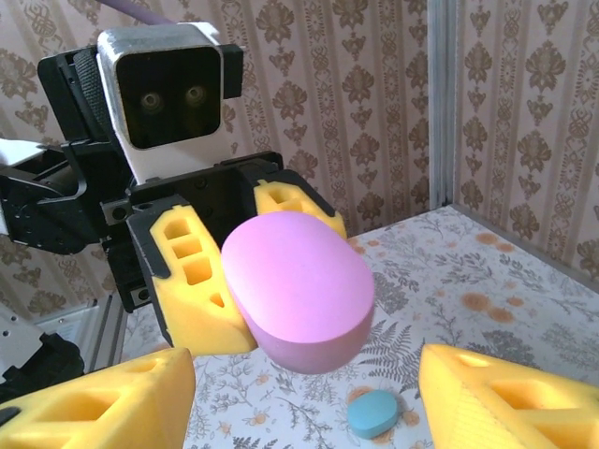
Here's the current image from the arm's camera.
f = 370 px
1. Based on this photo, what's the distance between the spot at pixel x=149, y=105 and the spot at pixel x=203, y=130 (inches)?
The distance is about 1.1 in.
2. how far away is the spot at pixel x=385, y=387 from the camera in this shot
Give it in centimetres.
Its depth is about 45.8 cm.
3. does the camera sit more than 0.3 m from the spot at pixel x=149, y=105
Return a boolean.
false
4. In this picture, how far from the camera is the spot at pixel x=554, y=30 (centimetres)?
Maybe 52.3 cm.
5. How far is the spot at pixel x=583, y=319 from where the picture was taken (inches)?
Looks like 19.4 in.
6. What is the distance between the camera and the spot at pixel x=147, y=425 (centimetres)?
About 6.8 cm from the camera.
